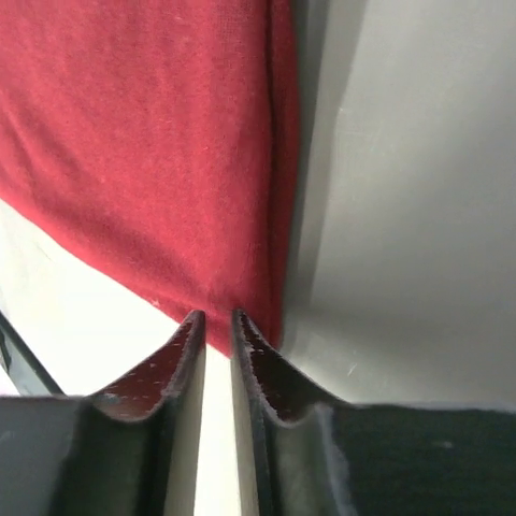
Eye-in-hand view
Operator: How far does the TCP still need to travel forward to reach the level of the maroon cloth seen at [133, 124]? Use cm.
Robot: It's 5.5 centimetres.
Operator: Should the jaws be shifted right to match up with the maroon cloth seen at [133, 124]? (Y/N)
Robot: N.
